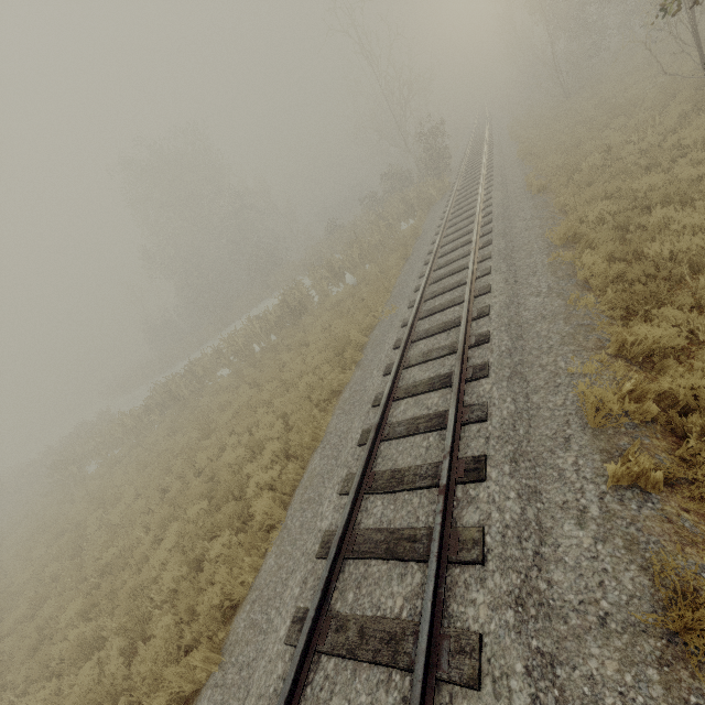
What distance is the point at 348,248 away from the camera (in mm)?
20875

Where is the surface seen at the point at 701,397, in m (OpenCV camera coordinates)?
(4.08, 0.52, 4.12)

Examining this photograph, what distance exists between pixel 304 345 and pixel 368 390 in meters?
7.82

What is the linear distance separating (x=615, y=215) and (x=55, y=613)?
17136 millimetres

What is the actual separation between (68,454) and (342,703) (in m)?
26.7

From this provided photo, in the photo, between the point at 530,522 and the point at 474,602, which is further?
the point at 530,522

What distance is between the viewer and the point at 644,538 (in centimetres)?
336

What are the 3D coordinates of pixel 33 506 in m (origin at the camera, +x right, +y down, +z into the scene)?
(-18.89, 9.10, 20.88)

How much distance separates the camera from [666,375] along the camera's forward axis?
4574mm

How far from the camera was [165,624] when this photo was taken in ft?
21.3

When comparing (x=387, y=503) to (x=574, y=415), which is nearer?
(x=574, y=415)

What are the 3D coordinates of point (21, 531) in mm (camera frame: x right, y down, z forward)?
(-17211, 9307, 18328)

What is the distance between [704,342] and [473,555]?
4561 mm

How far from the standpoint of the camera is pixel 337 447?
737cm

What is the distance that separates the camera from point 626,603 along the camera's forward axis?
9.98 ft

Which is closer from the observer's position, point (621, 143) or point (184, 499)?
point (184, 499)

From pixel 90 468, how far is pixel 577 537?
2762 centimetres

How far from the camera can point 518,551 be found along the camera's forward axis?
12.3 feet

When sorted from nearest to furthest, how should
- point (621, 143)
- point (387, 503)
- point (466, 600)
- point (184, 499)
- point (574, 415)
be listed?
point (466, 600) < point (574, 415) < point (387, 503) < point (184, 499) < point (621, 143)

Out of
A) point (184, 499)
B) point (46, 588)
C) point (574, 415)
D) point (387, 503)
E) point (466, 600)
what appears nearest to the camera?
point (466, 600)

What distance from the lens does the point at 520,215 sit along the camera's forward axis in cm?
1169
